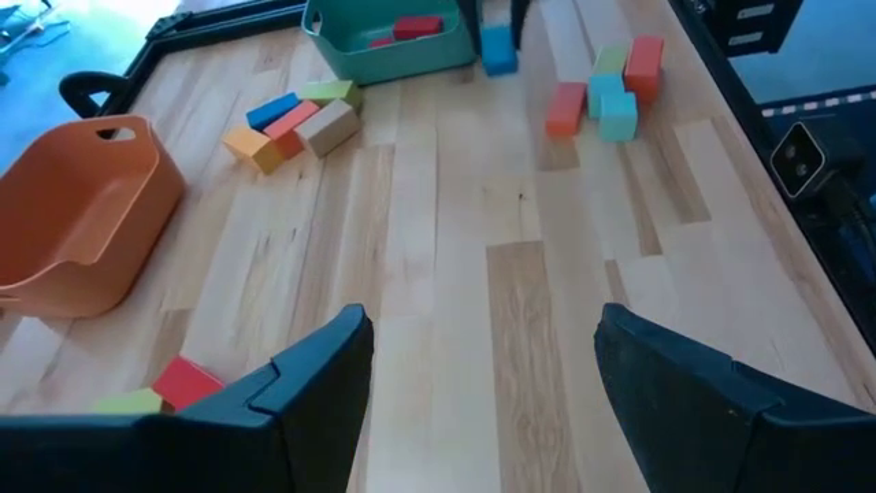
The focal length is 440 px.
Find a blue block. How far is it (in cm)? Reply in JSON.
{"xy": [497, 47], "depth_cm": 40.9}
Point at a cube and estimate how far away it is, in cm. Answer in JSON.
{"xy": [619, 118], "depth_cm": 39.2}
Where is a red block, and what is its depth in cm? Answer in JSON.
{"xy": [646, 54], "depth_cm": 42.8}
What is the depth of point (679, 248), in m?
0.34
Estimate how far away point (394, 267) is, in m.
0.38
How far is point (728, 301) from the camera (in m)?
0.31
